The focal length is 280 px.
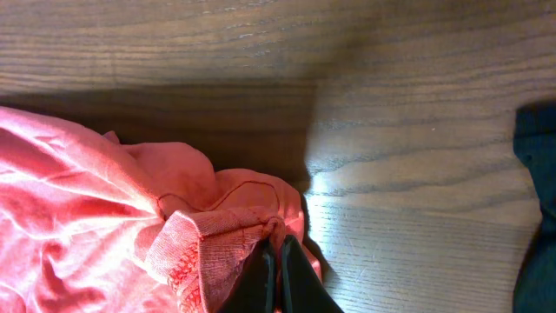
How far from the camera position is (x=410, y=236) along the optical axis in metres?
0.20

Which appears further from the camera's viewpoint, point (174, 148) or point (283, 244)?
point (174, 148)

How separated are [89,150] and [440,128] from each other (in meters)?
0.24

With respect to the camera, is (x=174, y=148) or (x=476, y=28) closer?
(x=476, y=28)

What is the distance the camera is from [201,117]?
0.22 meters

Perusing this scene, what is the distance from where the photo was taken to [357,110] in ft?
0.61

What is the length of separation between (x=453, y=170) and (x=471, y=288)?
3.67 inches

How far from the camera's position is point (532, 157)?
16.2cm

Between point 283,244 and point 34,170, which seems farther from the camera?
point 34,170

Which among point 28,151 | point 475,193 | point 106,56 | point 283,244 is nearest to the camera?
point 283,244

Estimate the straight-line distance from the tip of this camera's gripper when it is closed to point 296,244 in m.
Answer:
0.01

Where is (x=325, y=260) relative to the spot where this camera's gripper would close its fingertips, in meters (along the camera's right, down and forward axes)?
(0.041, 0.051, 0.136)

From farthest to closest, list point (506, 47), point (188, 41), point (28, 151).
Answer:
point (28, 151) → point (188, 41) → point (506, 47)

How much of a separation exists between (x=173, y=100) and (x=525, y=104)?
234 mm

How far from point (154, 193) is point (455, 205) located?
8.04 inches

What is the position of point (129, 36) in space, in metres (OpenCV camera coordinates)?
(-0.113, -0.092, 0.217)

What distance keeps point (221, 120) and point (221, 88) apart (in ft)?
0.08

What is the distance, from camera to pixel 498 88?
16.2 cm

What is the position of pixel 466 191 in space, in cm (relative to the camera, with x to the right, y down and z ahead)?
(12.5, 2.4, 18.4)

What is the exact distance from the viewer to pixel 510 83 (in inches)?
6.27

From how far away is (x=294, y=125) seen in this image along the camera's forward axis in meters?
0.20

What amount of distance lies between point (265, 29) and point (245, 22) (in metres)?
0.01

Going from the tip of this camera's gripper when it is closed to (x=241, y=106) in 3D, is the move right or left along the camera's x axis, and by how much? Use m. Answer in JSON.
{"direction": "left", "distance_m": 0.025}

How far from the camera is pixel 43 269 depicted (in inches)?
11.59

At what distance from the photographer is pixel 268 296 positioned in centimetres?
6.0

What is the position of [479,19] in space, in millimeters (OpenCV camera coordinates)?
(113, -75, 154)

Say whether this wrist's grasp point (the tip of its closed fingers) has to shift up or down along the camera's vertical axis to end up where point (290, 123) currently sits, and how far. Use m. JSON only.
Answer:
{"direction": "up", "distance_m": 0.057}
